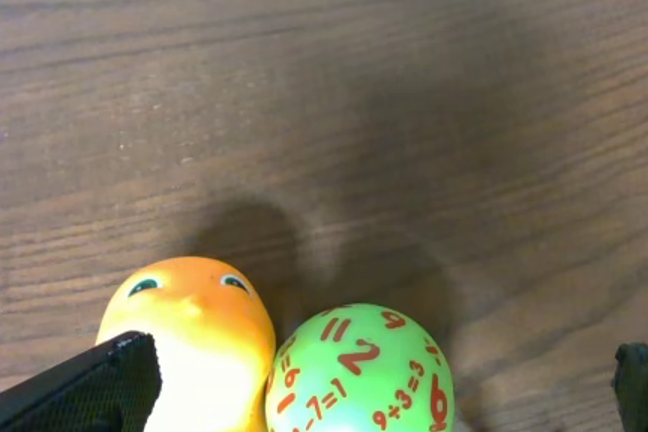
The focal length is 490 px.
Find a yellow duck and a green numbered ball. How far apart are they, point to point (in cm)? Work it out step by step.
Yellow duck: pixel (188, 300), depth ≈ 15.6 cm
Green numbered ball: pixel (359, 404), depth ≈ 14.4 cm
Offset in the image plane ≈ 6.2 cm
Depth offset = 15.6 - 14.4 = 1.2 cm
Straight-line distance = sqrt(offset in the image plane^2 + depth offset^2) = sqrt(6.2^2 + 1.2^2) = 6.3 cm
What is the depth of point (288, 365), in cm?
15.9
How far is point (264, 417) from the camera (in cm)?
17.5
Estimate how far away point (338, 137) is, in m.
0.23
